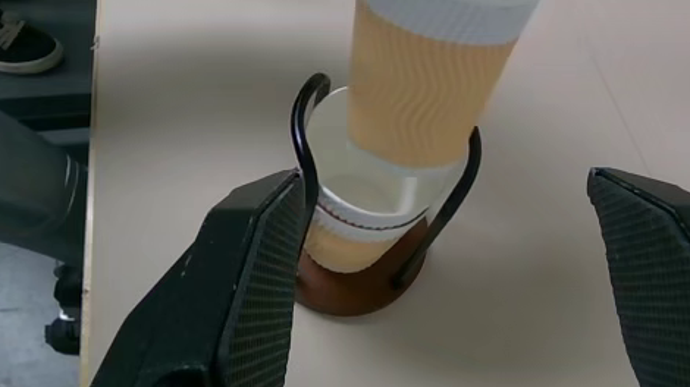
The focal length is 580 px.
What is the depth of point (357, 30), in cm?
22.5
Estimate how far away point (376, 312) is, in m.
0.344
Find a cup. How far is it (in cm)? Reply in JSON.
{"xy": [438, 30], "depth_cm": 19.8}
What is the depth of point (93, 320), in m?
0.307
